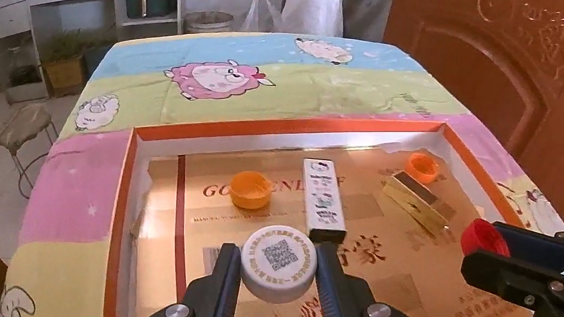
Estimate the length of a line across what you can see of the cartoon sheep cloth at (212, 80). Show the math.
Actual span ≈ 11.4 cm
Endpoints: (175, 83), (266, 77)
Span in the image = √((266 - 175)² + (83 - 77)²) = 91 px
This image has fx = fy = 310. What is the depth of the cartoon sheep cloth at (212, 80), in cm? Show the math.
Depth = focal length · actual span / span in the image = 310 · 11.4 / 91 = 38.8 cm
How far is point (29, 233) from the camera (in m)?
0.18
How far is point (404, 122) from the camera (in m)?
0.28
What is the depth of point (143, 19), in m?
1.36
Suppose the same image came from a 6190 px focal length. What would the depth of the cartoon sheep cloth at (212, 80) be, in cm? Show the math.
Depth = focal length · actual span / span in the image = 6190 · 11.4 / 91 = 775.5 cm
